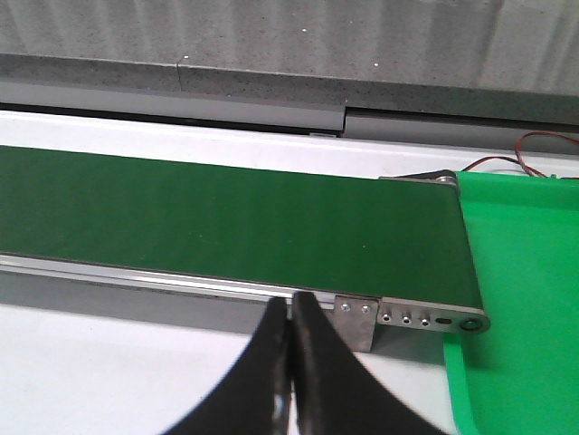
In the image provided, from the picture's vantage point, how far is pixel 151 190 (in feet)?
1.426

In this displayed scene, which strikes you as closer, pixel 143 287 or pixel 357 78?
pixel 143 287

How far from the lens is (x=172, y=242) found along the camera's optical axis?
38.3 cm

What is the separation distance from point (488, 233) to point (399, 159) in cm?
15.9

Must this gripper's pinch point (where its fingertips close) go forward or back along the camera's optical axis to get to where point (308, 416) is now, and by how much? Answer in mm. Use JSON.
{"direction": "back", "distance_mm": 48}

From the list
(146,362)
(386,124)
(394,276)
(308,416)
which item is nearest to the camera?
(308,416)

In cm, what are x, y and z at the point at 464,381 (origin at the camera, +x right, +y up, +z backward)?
(13.4, -13.1, -33.9)

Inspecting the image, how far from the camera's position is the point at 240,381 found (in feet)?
0.243

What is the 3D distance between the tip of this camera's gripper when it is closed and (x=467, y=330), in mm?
268

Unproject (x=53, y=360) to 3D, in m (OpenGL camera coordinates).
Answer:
(-0.197, -0.130, -0.381)

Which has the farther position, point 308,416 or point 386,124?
point 386,124

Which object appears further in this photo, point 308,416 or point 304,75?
point 304,75

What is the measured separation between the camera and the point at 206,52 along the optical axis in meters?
0.630

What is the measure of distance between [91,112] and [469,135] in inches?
21.81

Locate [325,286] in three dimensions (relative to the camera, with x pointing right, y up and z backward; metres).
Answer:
(0.030, -0.062, -0.348)

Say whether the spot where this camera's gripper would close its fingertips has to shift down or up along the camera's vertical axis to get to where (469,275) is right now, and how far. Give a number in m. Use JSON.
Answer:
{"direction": "down", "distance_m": 0.022}

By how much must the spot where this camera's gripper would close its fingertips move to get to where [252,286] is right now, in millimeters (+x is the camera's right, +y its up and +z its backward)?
(-30, -31, -236)

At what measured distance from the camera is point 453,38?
68.3 centimetres

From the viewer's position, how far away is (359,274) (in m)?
0.358

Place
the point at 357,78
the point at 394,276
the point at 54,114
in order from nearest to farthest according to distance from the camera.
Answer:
the point at 394,276, the point at 357,78, the point at 54,114

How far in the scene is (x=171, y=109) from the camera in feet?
2.138

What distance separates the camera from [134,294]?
0.433 meters

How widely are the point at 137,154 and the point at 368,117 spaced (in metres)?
0.323

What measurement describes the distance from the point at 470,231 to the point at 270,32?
42.4cm

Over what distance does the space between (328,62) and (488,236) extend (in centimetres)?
30.4

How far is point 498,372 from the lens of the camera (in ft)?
1.204

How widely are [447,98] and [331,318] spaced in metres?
0.350
